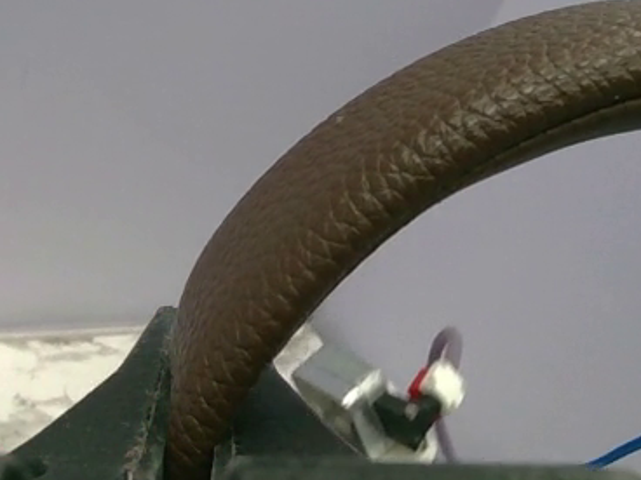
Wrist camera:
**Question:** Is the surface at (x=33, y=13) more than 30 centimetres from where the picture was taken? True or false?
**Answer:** true

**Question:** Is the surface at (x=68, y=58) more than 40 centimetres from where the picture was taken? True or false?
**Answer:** true

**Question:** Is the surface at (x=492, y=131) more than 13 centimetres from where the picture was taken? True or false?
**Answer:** false

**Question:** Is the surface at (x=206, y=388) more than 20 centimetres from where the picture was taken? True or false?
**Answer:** false

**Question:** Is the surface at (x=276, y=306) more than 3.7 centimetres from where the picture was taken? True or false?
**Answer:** true

